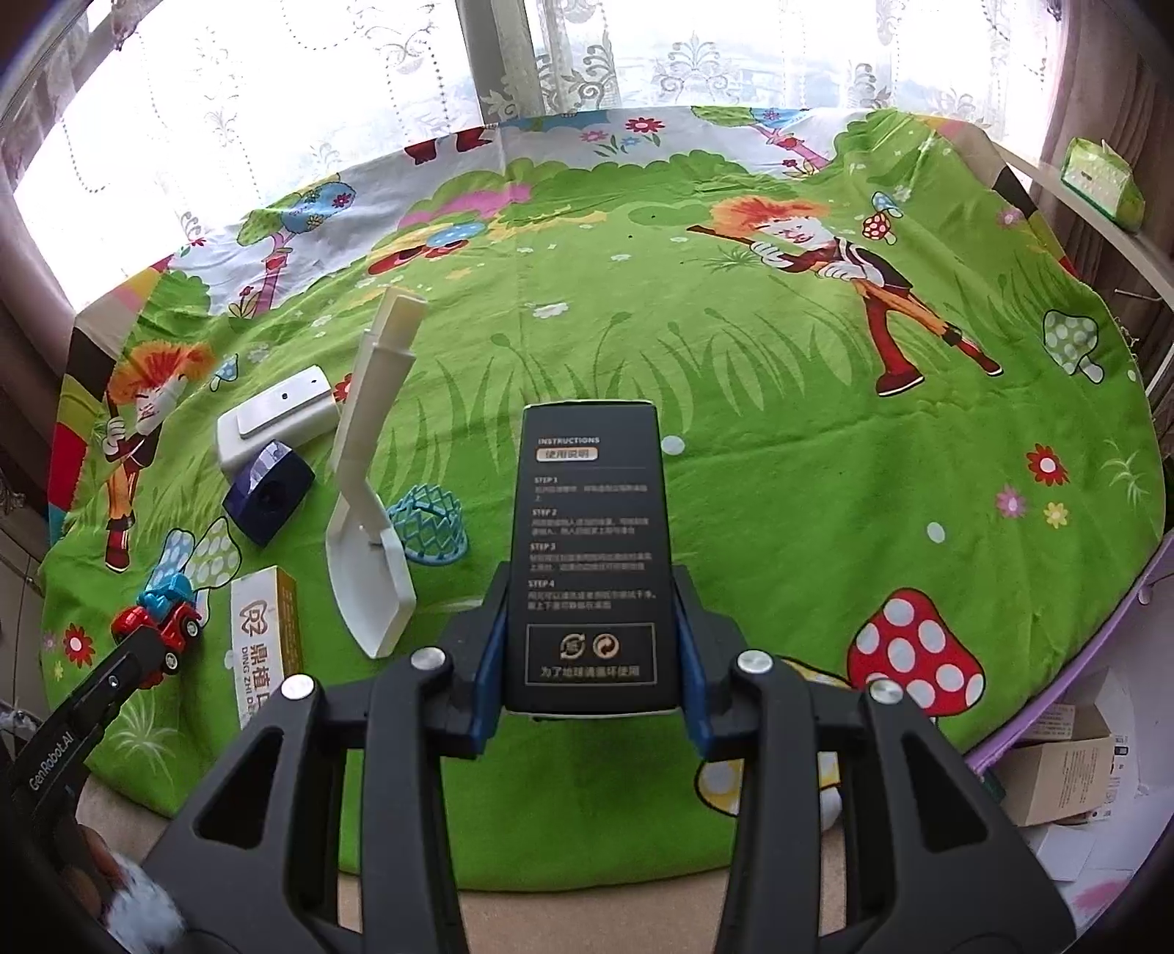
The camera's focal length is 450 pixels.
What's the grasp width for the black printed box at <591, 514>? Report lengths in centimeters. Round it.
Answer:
I'd put it at 4 centimeters.
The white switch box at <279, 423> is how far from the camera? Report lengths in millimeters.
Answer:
Approximately 207 millimeters.
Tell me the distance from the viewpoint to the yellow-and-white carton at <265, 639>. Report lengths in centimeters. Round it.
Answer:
Around 14 centimeters.
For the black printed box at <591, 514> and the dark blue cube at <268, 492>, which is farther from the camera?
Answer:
Looks like the dark blue cube.
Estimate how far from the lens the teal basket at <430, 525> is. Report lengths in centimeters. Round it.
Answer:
15 centimeters, roughly.
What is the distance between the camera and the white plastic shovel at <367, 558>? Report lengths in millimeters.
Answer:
Roughly 150 millimeters from the viewpoint.
